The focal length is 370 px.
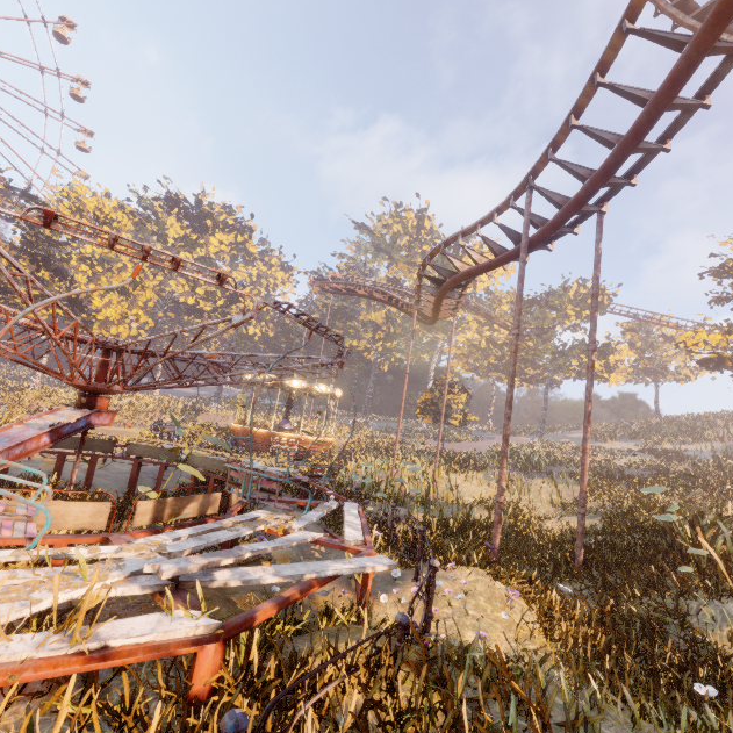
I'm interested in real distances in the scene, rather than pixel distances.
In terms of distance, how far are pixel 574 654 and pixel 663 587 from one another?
2.71 m

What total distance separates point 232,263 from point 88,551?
7470 cm

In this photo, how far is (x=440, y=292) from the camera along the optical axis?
15.3 m

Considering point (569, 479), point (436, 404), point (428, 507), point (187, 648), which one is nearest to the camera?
point (187, 648)

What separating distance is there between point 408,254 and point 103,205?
45588mm

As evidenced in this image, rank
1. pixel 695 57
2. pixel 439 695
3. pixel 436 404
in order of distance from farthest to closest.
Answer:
pixel 436 404, pixel 695 57, pixel 439 695

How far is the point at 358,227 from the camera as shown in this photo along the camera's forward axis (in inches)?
2544

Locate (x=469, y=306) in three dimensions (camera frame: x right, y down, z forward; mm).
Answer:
(14324, -8430, 51363)

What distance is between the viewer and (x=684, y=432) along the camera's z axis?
40315 mm

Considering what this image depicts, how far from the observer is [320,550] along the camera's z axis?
8.73 metres

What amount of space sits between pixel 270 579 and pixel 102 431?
72.3 ft

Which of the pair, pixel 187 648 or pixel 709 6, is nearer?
pixel 187 648

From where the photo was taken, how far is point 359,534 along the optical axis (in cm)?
636

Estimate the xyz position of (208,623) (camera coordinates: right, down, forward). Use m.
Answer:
(-1.32, 2.14, 3.10)

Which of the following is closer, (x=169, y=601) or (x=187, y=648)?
(x=187, y=648)

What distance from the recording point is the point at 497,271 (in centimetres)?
6527

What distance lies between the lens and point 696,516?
8.60 metres

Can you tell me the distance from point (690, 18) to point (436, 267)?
10.8 metres

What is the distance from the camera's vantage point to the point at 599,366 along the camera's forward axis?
41.6m

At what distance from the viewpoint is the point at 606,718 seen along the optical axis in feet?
10.7

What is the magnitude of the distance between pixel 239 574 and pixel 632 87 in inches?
422

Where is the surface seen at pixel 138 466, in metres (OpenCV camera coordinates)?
(-6.37, 2.78, 10.39)

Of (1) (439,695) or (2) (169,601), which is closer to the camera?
(1) (439,695)
